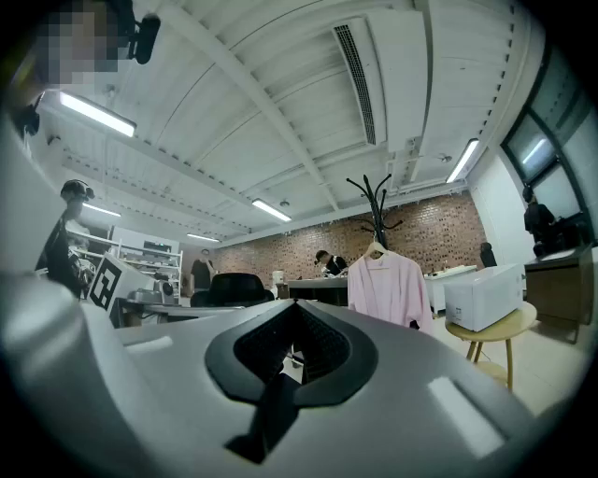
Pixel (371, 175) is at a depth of 254 cm.
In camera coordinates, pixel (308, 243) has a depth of 373 cm.
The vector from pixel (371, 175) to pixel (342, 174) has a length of 62 cm.
